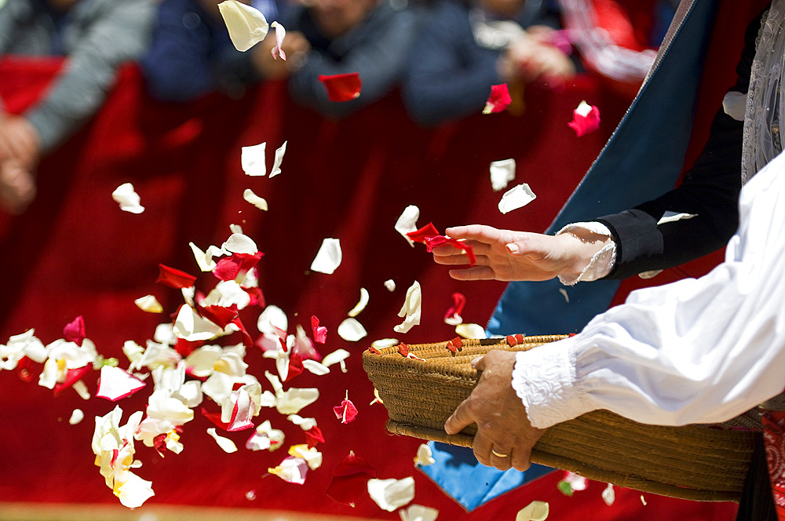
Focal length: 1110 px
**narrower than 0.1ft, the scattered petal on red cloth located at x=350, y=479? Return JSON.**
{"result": false}

